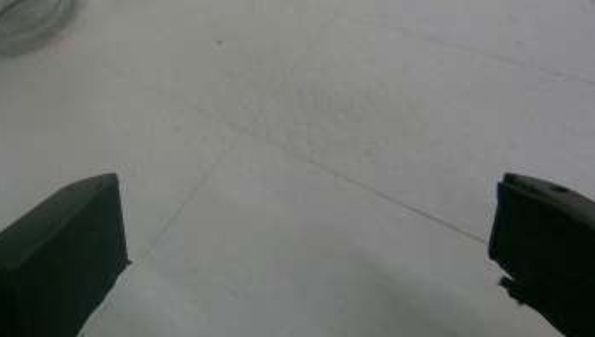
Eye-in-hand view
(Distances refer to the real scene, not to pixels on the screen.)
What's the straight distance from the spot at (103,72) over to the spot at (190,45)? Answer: 0.053 m
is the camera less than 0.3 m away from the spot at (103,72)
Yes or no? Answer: yes
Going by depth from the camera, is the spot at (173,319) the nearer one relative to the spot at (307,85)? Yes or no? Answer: yes
